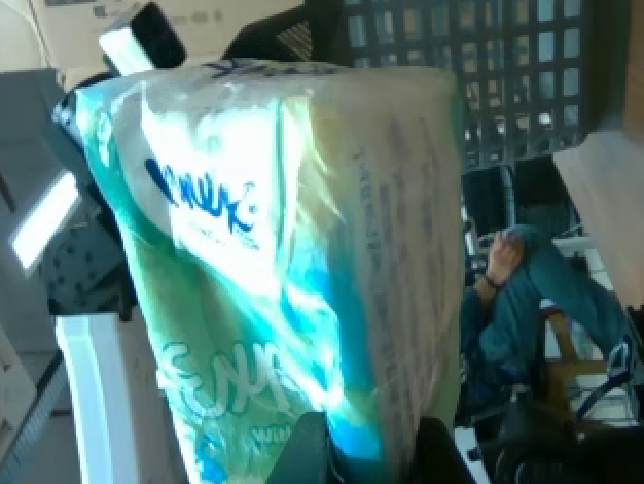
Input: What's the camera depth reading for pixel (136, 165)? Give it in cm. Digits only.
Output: 8.9
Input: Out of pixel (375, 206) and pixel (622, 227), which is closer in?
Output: pixel (375, 206)
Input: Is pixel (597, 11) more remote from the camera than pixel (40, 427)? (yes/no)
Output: no
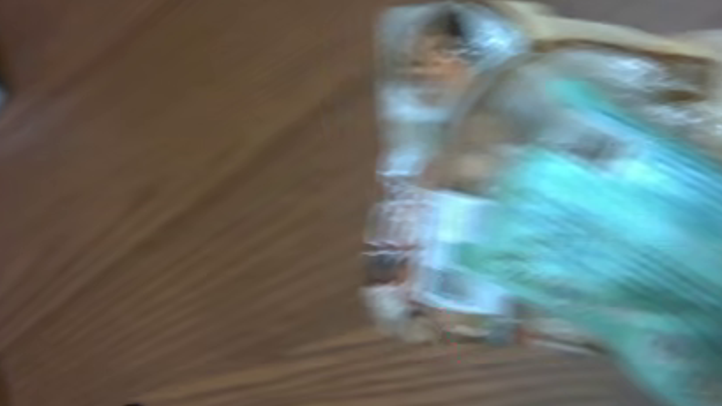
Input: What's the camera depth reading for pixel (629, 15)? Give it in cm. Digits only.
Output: 21.7
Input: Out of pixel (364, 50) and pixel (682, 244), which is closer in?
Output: pixel (682, 244)
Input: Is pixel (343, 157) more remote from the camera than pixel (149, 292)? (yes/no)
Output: no
